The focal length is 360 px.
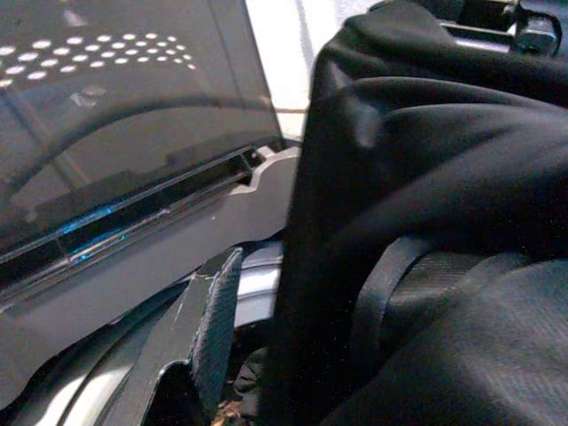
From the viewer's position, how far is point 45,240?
0.341 meters

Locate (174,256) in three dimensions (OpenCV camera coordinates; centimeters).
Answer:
(-12.8, 5.2, 41.1)

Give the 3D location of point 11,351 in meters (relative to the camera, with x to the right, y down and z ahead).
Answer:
(-0.243, 0.123, 0.316)

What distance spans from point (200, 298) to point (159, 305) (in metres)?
0.383

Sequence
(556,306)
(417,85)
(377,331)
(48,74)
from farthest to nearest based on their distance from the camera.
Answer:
(48,74) > (417,85) > (377,331) > (556,306)

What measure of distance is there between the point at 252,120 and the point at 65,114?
0.204 m

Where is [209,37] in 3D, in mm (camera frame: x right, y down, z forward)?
(-85, -189, 391)

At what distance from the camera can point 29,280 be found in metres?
0.334

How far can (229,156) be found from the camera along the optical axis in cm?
44.0

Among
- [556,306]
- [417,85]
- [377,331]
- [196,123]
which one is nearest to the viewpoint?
[556,306]

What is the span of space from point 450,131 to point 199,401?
0.086 m

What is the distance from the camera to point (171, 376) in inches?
2.71

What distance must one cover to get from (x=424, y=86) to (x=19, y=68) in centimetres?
34.1

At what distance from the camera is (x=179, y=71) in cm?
38.5

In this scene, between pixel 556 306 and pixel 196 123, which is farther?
pixel 196 123

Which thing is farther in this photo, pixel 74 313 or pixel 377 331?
pixel 74 313

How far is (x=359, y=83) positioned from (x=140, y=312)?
15.85 inches

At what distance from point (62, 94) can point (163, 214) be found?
149 millimetres

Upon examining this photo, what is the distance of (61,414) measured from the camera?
1.152 ft

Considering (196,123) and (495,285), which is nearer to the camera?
(495,285)

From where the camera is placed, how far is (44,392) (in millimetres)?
354

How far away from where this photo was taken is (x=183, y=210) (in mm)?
409

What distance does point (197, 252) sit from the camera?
1.410 ft
